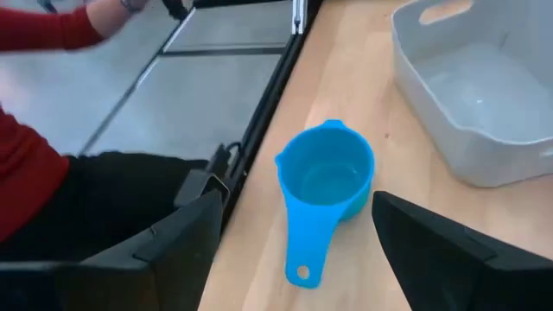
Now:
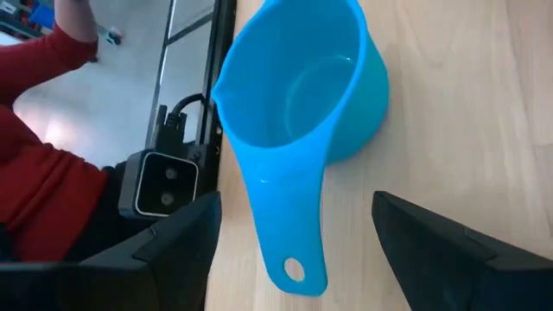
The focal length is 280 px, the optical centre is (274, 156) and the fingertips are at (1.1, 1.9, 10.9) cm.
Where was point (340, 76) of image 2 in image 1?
[344, 176]
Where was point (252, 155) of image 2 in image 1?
[298, 204]
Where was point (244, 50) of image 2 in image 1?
[301, 143]
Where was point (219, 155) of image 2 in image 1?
[241, 189]
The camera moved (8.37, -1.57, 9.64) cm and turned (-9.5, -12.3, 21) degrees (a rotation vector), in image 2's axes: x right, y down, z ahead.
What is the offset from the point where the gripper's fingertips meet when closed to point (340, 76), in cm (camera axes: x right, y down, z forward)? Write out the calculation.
Match in image 1: (344, 176)
Lens distortion: small
Without the rotation = (344, 176) rotated by (9.5, 12.3, -21) degrees = (406, 89)
Shift in x = 406 - 340 = 66 px
Pixels from centre = 406 - 274 = 132 px
Depth = (focal length * move right - pixels from centre * move ahead) / shift = (280 * 8.37 - 132 * 9.64) / 66 = (2343.6 - 1272.48) / 66 = 1071.12 / 66 = 16.2 cm
Right of the camera = (x - centre x) * depth / focal length = (340 - 274) * 16.2 / 280 = 3.8 cm
Down from the camera = (y - centre y) * depth / focal length = (76 - 156) * 16.2 / 280 = -4.6 cm
From the fingertips = (right, down, depth) - fingertips = (3.8, -4.6, 16.2) - (1.1, 1.9, 10.9) = (2.7, -6.5, 5.3) cm
Is that point where the fingertips would close? no
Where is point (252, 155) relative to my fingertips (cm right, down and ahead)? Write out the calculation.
Match in image 1: (298, 204)
Lens distortion: small
Without the rotation = (298, 204) rotated by (9.5, 12.3, -21) degrees = (367, 136)
Shift in x = 367 - 252 = 115 px
Pixels from centre = 367 - 274 = 93 px
Depth = (focal length * move right - pixels from centre * move ahead) / shift = (280 * 8.37 - 93 * 9.64) / 115 = (2343.6 - 896.52) / 115 = 1447.08 / 115 = 12.6 cm
Right of the camera = (x - centre x) * depth / focal length = (252 - 274) * 12.6 / 280 = -1.0 cm
Down from the camera = (y - centre y) * depth / focal length = (155 - 156) * 12.6 / 280 = 0.0 cm
From the fingertips = (right, down, depth) - fingertips = (-1.0, 0.0, 12.6) - (1.1, 1.9, 10.9) = (-2.1, -1.9, 1.7) cm
Is that point where the fingertips would close? no
